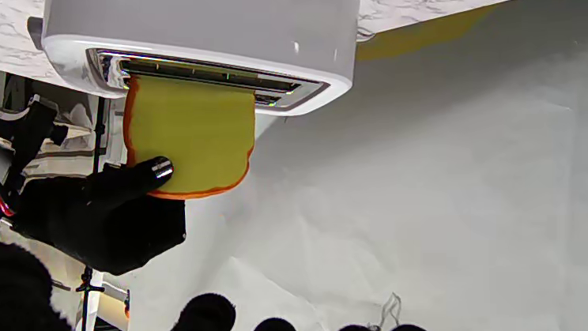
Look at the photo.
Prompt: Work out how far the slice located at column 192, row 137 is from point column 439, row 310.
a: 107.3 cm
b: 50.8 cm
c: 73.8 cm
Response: b

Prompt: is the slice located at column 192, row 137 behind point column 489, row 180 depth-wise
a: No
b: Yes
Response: a

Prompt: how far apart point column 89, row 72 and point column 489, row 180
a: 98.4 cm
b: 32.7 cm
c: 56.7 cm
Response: c

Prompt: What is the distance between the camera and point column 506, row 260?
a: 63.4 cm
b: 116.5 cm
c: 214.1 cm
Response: a

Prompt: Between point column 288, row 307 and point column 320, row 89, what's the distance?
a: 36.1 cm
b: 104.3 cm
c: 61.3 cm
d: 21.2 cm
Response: c

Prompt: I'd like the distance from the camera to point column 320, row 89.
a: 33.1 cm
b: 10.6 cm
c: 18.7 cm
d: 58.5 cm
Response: a

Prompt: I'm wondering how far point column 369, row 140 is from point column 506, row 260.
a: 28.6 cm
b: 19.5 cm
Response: a

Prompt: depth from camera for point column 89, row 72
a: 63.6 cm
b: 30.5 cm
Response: b

